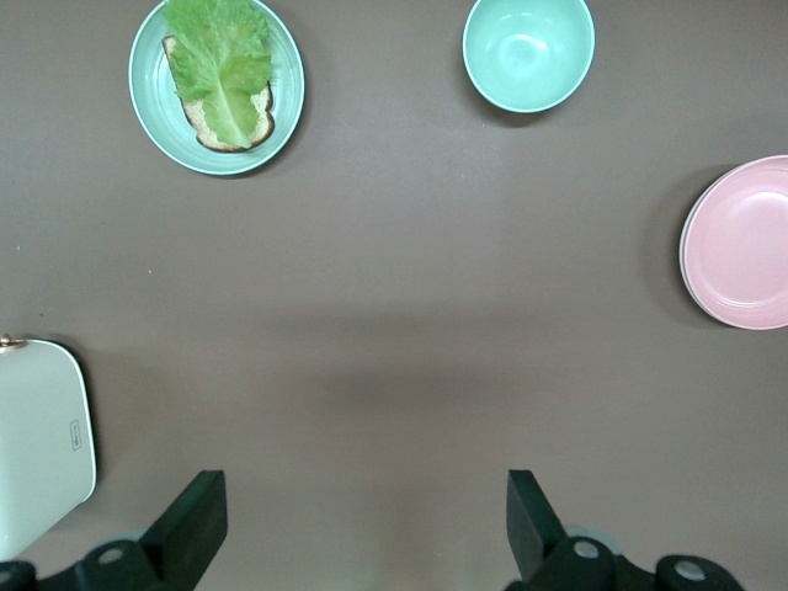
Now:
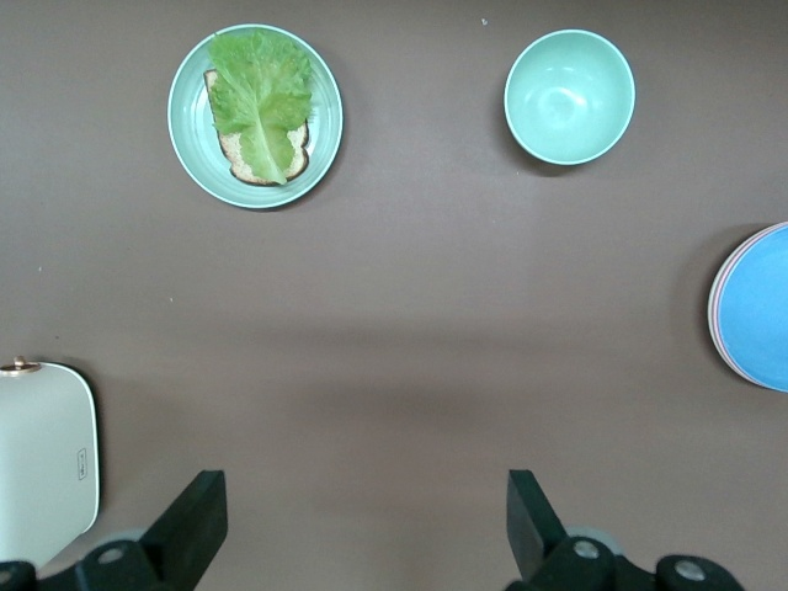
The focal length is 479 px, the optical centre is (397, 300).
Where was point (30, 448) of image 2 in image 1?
[20, 420]
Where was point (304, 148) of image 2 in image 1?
[269, 111]
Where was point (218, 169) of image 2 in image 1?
[184, 137]
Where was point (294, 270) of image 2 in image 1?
[268, 235]
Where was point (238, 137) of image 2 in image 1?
[201, 103]
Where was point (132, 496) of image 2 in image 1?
[128, 465]
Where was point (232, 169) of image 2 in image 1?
[198, 137]
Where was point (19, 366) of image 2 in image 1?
[5, 343]
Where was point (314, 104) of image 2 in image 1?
[276, 66]
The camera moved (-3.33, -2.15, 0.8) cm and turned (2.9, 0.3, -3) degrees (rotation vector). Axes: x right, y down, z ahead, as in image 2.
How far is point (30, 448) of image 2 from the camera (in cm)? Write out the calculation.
Same point in image 1: (20, 420)
Lens distortion: small
Corrected for the turn = (20, 420) rotated by (-2.9, -0.3, 3) degrees = (4, 426)
Parallax in x = 4 - 30 = -26 px
Pixels from centre = 4 - 397 = -393 px
Depth = (focal length * move right - pixels from centre * move ahead) / parallax = (479 * (-3.33) - (-393) * 0.8) / (-26) = (-1595.07 - (-314.4)) / (-26) = -1280.67 / (-26) = 49.3 cm
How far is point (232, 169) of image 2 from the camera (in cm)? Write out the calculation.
Same point in image 1: (198, 137)
Lens distortion: small
Corrected for the turn = (198, 137) rotated by (-2.9, -0.3, 3) degrees = (206, 153)
Parallax in x = 206 - 232 = -26 px
Pixels from centre = 206 - 397 = -191 px
Depth = (focal length * move right - pixels from centre * move ahead) / parallax = (479 * (-3.33) - (-191) * 0.8) / (-26) = (-1595.07 - (-152.8)) / (-26) = -1442.27 / (-26) = 55.5 cm
